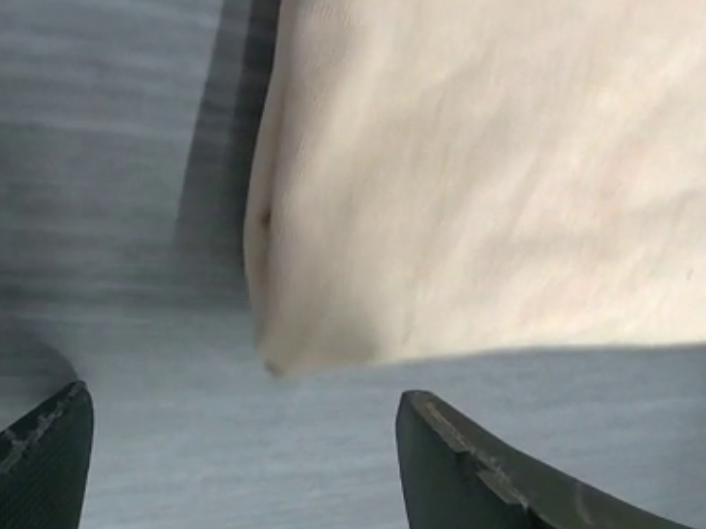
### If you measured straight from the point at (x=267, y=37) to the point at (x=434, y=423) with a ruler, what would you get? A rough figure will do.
8 centimeters

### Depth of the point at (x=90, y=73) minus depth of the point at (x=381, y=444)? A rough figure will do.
-8 centimeters

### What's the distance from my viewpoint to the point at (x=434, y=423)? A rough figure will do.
12 centimeters

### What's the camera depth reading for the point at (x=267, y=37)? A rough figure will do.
14 centimeters

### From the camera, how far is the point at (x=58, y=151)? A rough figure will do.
13 centimeters

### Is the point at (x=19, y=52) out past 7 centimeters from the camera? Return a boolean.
true

